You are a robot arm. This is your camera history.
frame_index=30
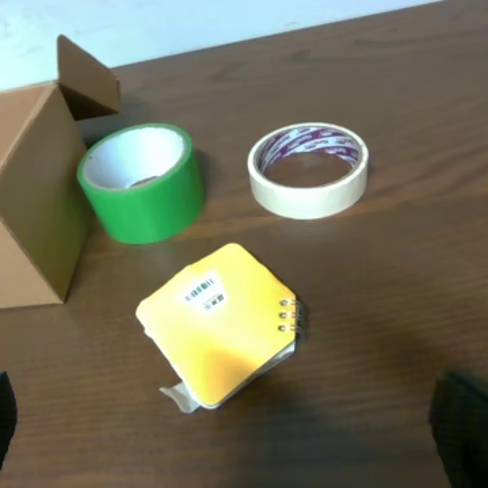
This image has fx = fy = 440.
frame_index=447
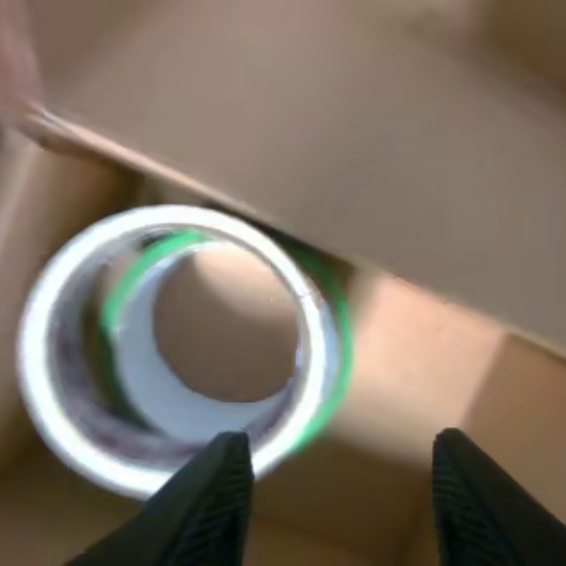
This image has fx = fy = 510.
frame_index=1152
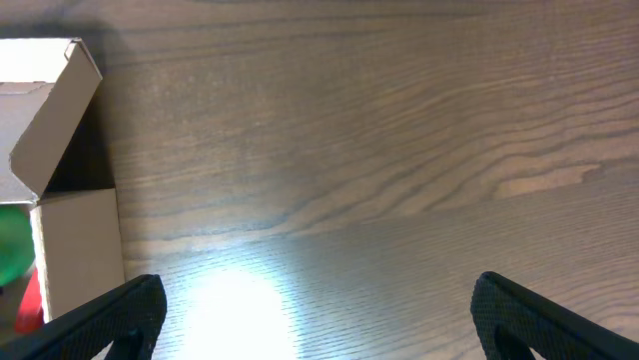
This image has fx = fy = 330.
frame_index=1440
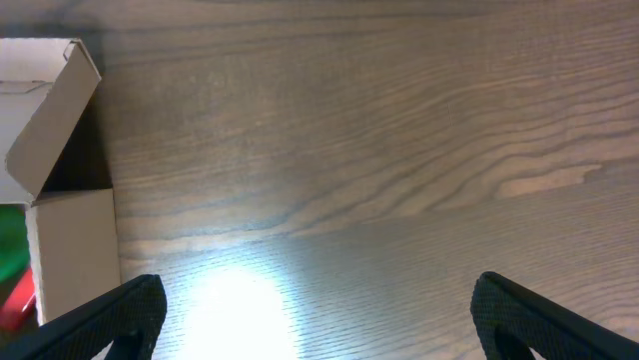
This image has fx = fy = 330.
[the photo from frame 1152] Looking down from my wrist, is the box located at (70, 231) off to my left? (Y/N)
Y
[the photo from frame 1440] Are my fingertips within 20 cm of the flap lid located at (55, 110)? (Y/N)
N
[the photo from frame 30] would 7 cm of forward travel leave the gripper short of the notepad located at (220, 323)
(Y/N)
Y
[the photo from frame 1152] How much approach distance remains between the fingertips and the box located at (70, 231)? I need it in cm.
I'd say 14.2 cm.
